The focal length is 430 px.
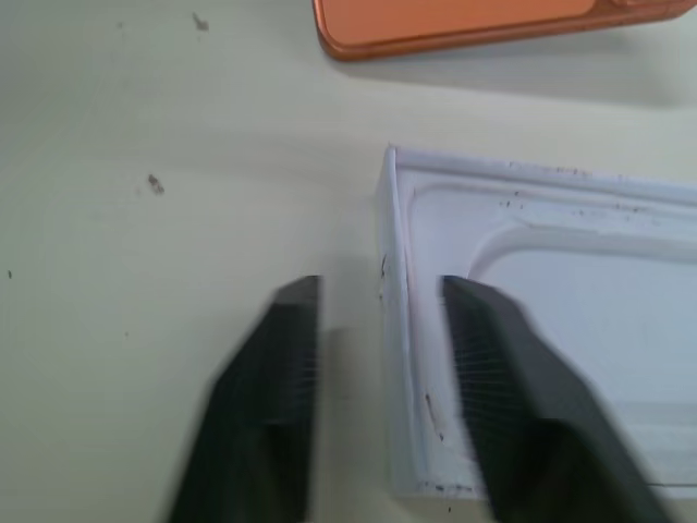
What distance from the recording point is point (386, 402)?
0.106m

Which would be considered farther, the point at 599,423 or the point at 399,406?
the point at 399,406

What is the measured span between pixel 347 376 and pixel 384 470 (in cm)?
2.3

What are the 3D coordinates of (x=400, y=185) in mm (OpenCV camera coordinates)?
(16, -21, 119)

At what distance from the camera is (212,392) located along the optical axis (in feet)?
0.221

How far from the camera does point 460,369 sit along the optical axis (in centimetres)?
8.4

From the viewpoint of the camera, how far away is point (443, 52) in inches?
7.50

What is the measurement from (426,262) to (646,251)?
0.251ft

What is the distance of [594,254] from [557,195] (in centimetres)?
2.2

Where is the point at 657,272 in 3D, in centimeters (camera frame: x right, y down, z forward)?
(9.8, 0.4, 13.3)

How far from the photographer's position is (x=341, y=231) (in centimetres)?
13.4

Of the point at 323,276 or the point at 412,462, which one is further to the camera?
the point at 323,276

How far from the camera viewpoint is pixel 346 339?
0.114m

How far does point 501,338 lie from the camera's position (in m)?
0.070

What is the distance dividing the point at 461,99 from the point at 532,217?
0.073 m

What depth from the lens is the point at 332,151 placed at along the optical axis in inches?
5.87

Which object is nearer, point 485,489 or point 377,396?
point 485,489

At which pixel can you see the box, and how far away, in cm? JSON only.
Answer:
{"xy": [394, 328], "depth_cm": 10.3}
